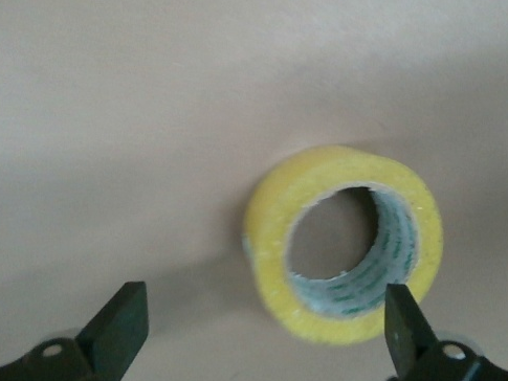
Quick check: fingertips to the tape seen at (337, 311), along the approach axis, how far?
6.9cm
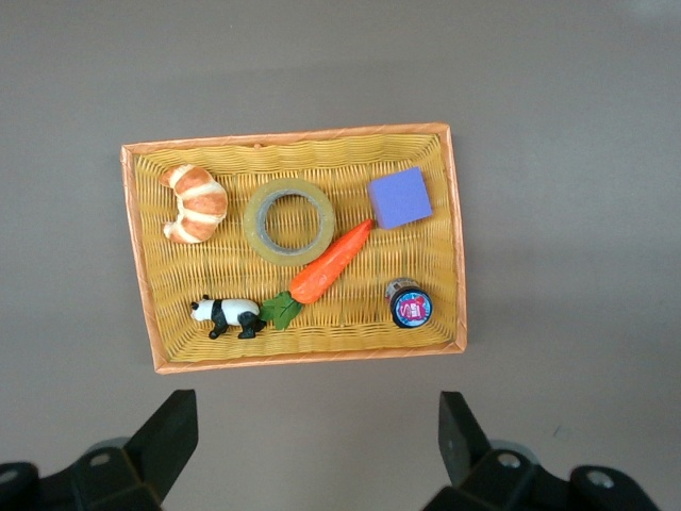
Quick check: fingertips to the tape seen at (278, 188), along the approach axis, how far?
35.0cm
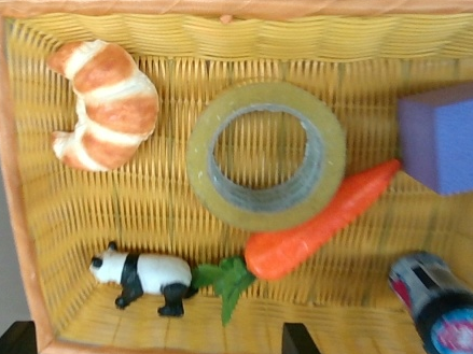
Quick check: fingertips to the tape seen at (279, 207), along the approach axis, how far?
15.5cm
